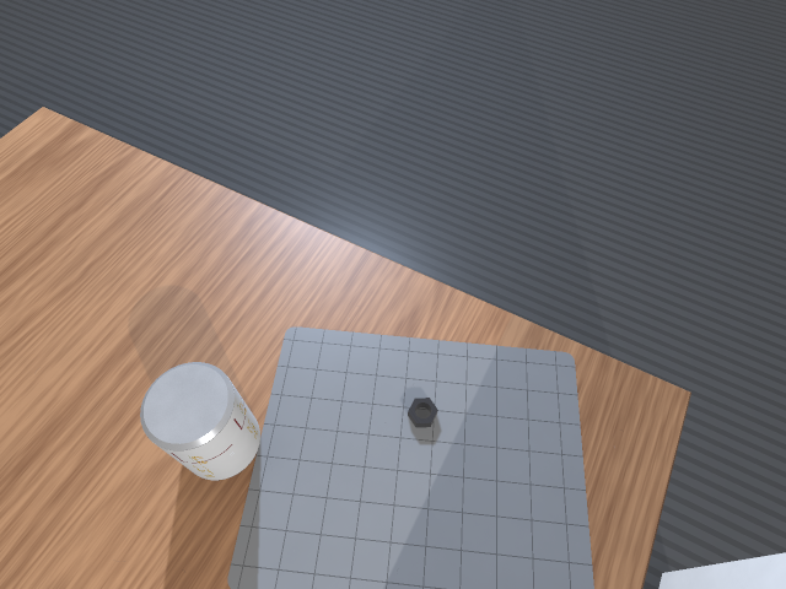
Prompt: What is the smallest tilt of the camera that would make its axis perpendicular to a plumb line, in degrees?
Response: 58

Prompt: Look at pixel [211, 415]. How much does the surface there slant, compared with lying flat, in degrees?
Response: 0

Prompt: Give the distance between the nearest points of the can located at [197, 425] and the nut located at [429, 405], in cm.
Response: 14.5

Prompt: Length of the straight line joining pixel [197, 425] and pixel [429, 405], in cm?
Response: 21.9

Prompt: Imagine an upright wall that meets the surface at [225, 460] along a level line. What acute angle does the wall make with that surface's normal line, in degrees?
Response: 90

